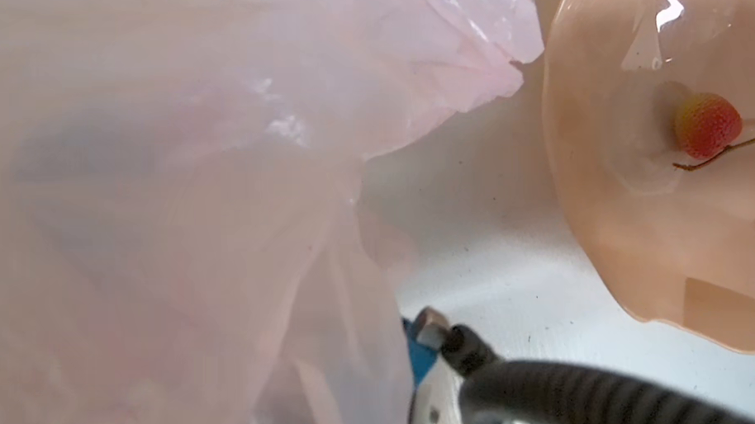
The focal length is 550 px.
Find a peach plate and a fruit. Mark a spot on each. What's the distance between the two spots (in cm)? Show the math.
Peach plate: pixel (689, 7), depth: about 36.7 cm
Fruit: pixel (705, 117), depth: about 35.5 cm
Offset in the image plane: about 7.1 cm
Depth offset = 36.7 - 35.5 = 1.2 cm
Distance = sqrt(offset in the image plane^2 + depth offset^2) = sqrt(7.1^2 + 1.2^2) = 7.2 cm
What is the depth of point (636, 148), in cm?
36.2
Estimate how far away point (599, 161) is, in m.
0.350
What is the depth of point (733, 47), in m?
0.384
